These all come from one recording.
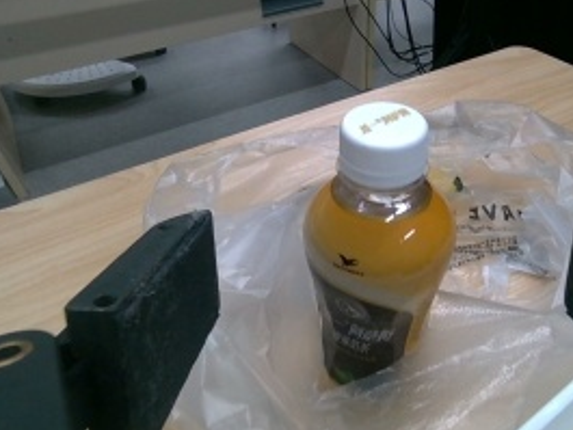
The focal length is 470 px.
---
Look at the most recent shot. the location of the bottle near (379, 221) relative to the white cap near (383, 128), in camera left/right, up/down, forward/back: 0 cm to the left, 3 cm down and 1 cm forward
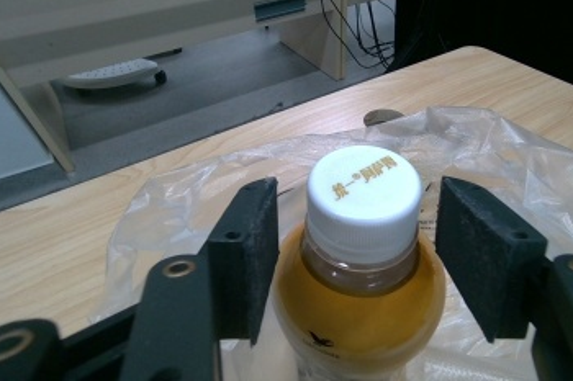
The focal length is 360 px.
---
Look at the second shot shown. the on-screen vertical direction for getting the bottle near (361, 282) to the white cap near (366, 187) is up
